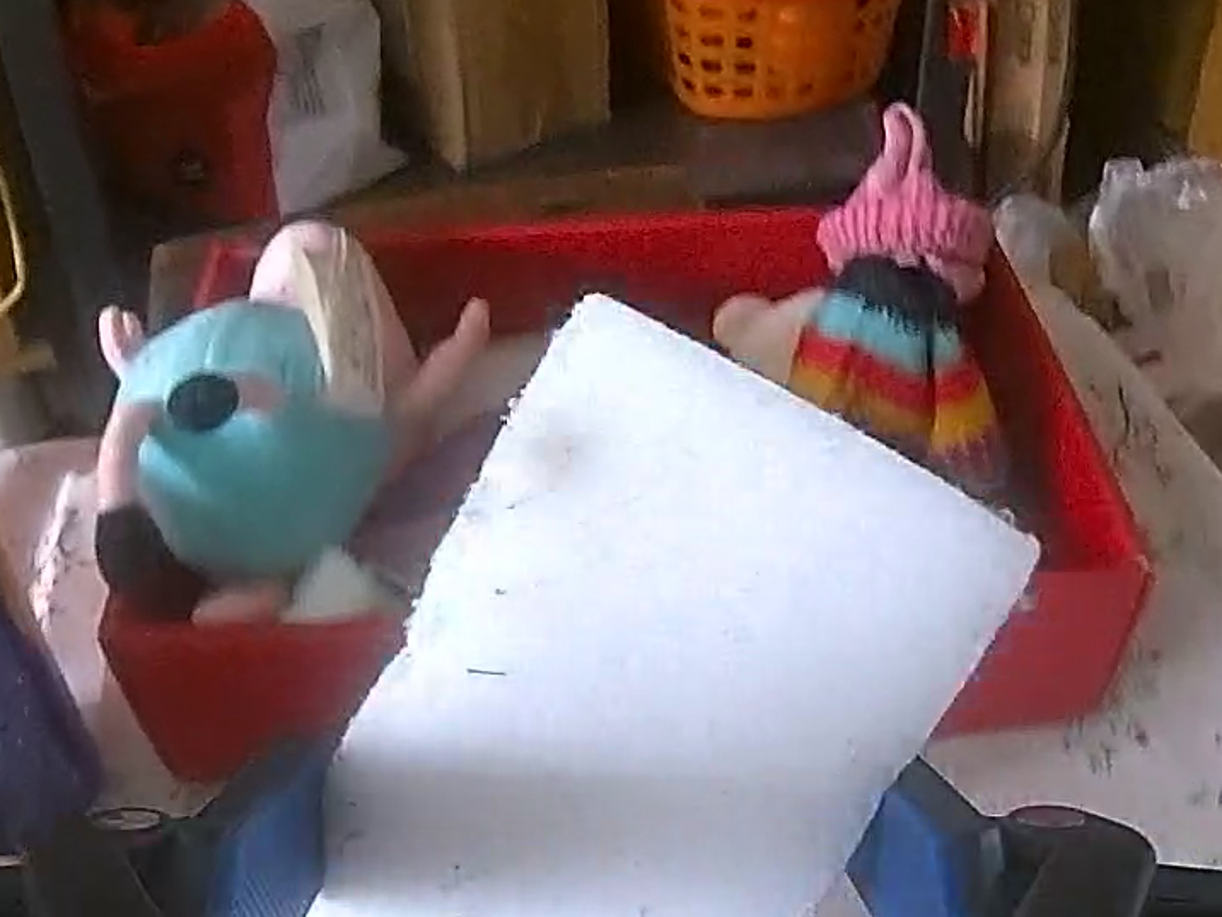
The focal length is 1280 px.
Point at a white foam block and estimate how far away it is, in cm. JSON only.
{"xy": [668, 700], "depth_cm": 12.8}
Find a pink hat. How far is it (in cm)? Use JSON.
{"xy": [907, 224], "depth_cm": 39.6}
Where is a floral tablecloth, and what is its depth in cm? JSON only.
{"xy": [1181, 733], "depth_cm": 35.6}
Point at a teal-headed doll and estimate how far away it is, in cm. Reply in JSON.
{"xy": [248, 436], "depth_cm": 30.6}
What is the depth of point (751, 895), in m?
0.127
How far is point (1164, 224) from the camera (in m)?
0.701
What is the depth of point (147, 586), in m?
0.327
